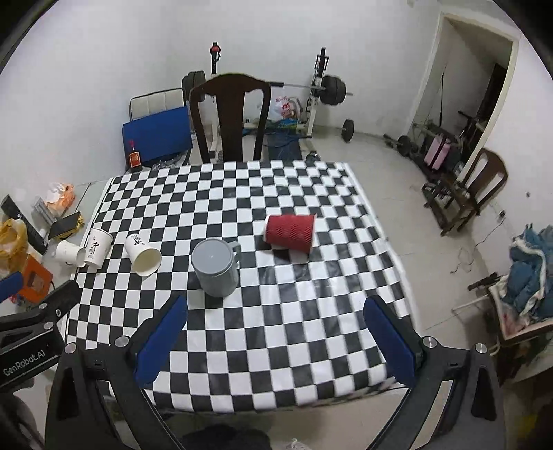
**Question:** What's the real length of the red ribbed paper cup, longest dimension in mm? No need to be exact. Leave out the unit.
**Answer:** 105

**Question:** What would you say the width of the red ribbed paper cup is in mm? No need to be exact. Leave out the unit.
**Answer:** 73

